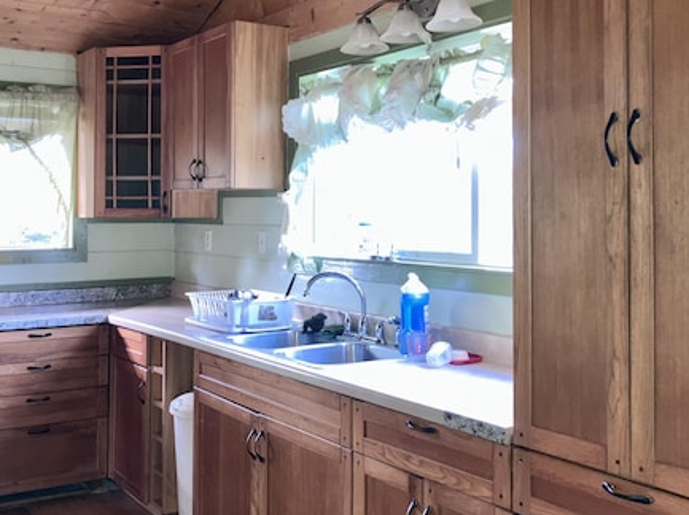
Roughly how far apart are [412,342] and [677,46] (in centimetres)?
145

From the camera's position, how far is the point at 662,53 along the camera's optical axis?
5.38 feet

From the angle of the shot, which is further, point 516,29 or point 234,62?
point 234,62

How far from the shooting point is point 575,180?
1812 mm

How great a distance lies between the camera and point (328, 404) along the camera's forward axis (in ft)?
8.25

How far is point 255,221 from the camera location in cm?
400

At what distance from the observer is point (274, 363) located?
271 cm

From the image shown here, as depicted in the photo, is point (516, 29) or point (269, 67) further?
point (269, 67)

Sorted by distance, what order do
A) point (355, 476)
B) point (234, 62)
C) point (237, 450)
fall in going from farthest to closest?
point (234, 62)
point (237, 450)
point (355, 476)

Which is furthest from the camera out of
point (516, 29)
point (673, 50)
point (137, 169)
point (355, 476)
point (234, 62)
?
point (137, 169)

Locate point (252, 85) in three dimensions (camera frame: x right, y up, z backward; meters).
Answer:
(-0.40, 0.75, -3.63)

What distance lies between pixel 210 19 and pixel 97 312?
159 centimetres

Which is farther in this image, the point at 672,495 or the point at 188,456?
the point at 188,456

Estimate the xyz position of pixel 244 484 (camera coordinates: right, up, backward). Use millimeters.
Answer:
(-346, -779, -2952)

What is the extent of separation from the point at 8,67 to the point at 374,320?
2420mm

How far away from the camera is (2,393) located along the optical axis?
12.2ft

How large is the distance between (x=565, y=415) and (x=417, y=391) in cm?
51

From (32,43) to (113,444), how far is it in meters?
2.05

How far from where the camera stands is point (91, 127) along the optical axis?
14.0 ft

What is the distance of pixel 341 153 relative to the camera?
3558 mm

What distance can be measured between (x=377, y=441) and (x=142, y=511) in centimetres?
191

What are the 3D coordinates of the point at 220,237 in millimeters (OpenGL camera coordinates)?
(-633, 102, -4302)

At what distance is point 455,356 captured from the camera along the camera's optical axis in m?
2.71
